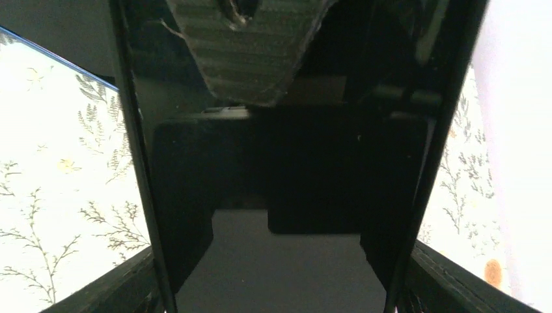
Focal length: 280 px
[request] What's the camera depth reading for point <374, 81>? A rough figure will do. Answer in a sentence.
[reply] It's about 60 millimeters away.
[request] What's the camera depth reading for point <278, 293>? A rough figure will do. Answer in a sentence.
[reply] It's about 92 millimeters away.
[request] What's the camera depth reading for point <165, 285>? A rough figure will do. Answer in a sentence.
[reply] It's about 87 millimeters away.
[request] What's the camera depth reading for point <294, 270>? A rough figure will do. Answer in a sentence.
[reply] It's about 88 millimeters away.
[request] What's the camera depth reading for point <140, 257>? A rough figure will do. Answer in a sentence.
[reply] It's about 81 millimeters away.
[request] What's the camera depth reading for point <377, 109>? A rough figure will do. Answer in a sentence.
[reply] It's about 64 millimeters away.
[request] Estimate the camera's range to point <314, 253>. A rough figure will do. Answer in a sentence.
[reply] That's 85 millimeters.
